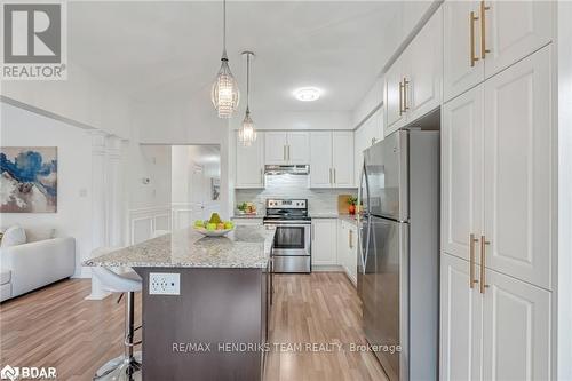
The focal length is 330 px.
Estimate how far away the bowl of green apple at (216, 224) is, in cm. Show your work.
Edge pixels: (193, 224), (234, 225)
Physical size ≈ 31.3 cm
Size in the image = √((234 − 193)² + (225 − 224)²) = 41 px
Depth = focal length × physical size / size in the image = 330 × 31.3 / 41 = 251.9 cm
